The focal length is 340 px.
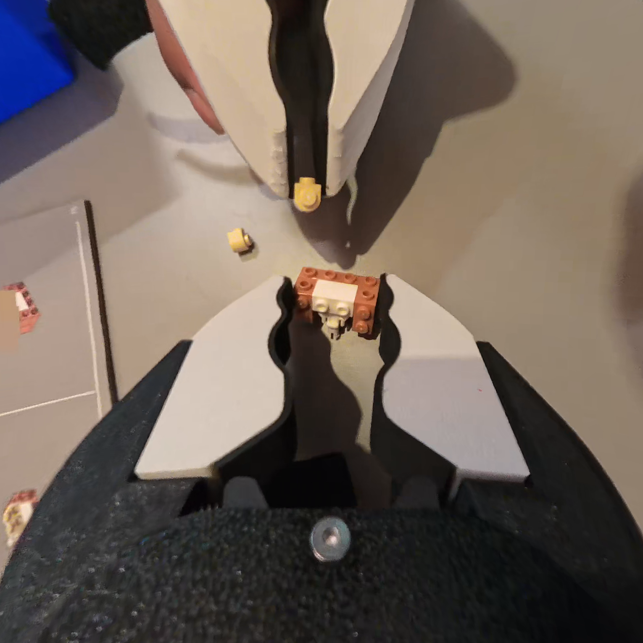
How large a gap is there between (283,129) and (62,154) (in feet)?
0.51

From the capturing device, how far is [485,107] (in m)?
0.14

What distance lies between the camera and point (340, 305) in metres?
0.12

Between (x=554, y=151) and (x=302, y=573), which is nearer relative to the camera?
(x=302, y=573)

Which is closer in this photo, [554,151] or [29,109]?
[554,151]

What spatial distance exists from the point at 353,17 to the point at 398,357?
0.290 ft

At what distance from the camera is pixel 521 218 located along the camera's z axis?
5.42 inches

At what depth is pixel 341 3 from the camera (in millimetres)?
82

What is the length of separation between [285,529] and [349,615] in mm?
13

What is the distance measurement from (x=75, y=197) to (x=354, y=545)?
201mm

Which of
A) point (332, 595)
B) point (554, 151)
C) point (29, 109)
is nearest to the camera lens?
point (332, 595)

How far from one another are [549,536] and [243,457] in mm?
53

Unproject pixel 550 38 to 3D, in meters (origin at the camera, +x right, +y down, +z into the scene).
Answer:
(0.104, -0.129, 0.143)

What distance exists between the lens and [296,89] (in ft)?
0.51

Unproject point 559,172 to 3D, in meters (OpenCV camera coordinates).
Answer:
(0.102, -0.064, 0.137)

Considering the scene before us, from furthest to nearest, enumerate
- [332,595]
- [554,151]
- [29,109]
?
[29,109], [554,151], [332,595]

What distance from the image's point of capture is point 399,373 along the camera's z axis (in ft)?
0.27

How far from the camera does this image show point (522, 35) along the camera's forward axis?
0.475ft

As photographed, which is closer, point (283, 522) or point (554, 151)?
point (283, 522)

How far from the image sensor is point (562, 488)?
0.06 metres

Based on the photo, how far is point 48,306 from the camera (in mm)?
167

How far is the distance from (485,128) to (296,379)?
0.14 meters

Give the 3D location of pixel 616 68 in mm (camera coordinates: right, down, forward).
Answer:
(129, -111, 137)
